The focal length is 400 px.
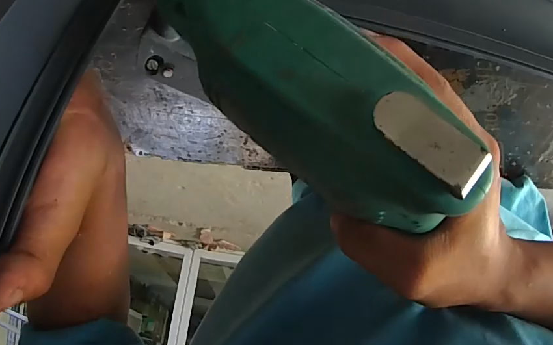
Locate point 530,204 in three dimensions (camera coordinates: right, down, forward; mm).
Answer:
(295, 47, 403)

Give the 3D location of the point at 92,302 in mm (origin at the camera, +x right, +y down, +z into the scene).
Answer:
(-120, 89, 236)

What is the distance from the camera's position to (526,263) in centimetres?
18.6

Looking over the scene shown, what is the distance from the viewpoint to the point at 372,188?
0.411 ft

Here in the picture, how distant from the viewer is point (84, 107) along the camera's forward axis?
17.0 centimetres

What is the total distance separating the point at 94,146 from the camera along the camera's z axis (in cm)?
16.3

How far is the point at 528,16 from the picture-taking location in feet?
0.678

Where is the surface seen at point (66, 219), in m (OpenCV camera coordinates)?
(-0.082, 0.021, 0.142)

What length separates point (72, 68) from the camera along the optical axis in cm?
16.8

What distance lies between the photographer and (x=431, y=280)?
0.154m

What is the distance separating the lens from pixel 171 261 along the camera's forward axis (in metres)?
3.629

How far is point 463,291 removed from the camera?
168mm
